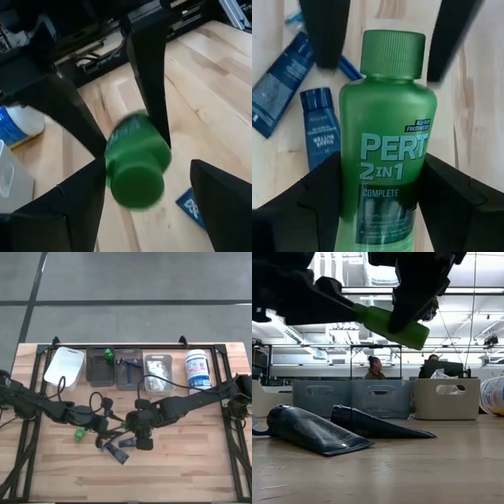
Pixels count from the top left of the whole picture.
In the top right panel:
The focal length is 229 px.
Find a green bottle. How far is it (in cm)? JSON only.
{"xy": [386, 134], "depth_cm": 8.1}
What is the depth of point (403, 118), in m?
0.080
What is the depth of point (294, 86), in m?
0.213
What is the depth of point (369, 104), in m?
0.080
